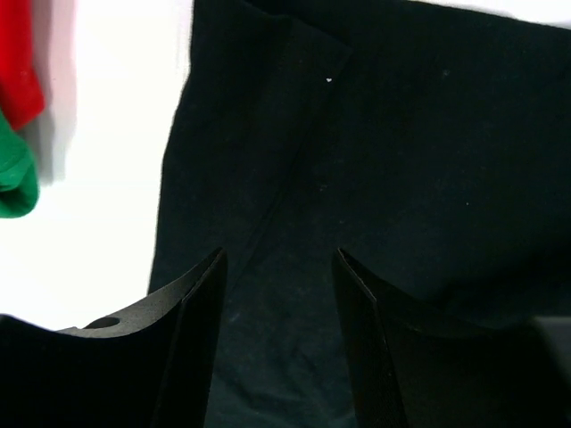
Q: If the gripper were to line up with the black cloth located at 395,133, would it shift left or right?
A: right
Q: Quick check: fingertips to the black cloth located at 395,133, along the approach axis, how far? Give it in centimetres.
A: About 4.2 cm.
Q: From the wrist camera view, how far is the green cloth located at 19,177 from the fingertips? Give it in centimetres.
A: Around 11.6 cm to the green cloth located at 19,177.
